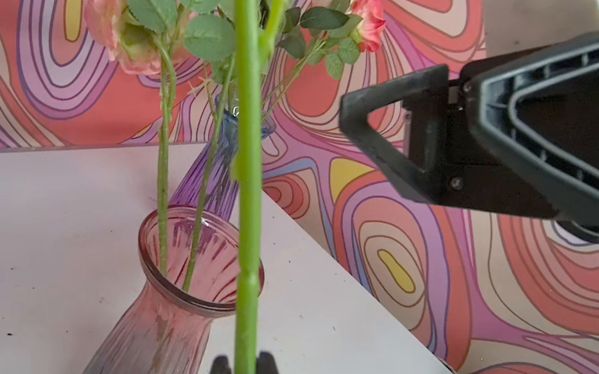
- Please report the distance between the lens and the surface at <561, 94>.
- Depth: 6.4 inches.
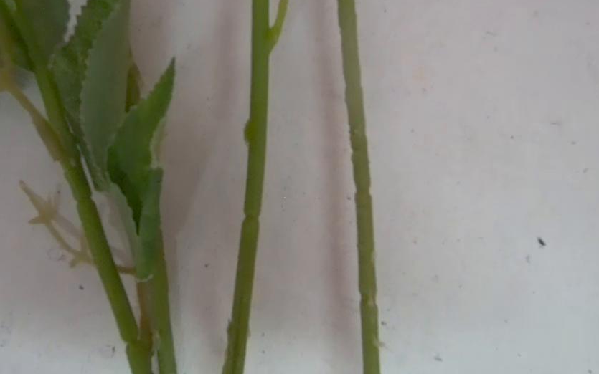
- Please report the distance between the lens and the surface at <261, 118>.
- Depth: 5.5 inches.
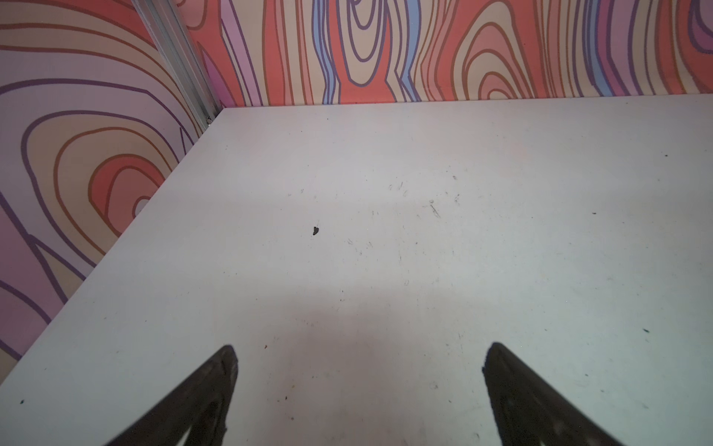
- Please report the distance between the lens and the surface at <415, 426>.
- Depth: 5.5 inches.
